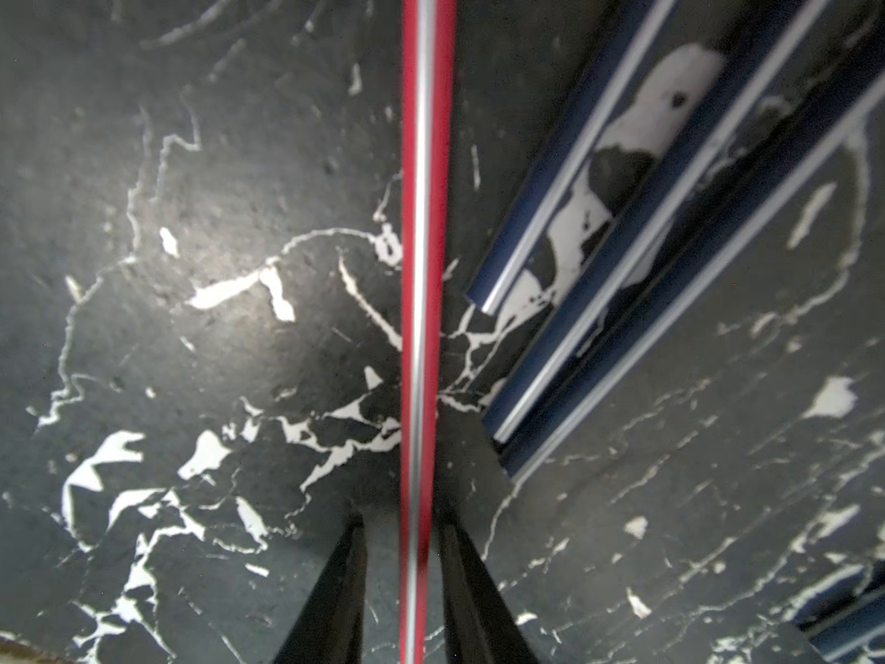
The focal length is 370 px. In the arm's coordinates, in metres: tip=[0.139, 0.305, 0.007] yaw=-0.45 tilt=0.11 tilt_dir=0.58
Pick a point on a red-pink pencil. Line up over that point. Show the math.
Red-pink pencil: pixel (422, 288)
Going straight down, the gripper lands at: (408, 548)
Offset right in the image ≈ 0.002 m
Offset up in the image ≈ 0.065 m
Image right, in the arm's axes = (cos(yaw), sin(yaw)) = (cos(-0.45), sin(-0.45)) = (0.900, -0.435)
Image up, in the arm's axes = (-sin(yaw), cos(yaw)) = (0.435, 0.900)
Move = offset right × image right + offset up × image up = 0.002 × (0.900, -0.435) + 0.065 × (0.435, 0.900) = (0.030, 0.058) m
Goal = tip + move = (0.139, 0.305) + (0.030, 0.058) = (0.169, 0.363) m
Distance to move = √(0.030² + 0.058²) = 0.065 m
Lined up before moving (within 0.02 m)? 0.065 ≥ 0.02, so no
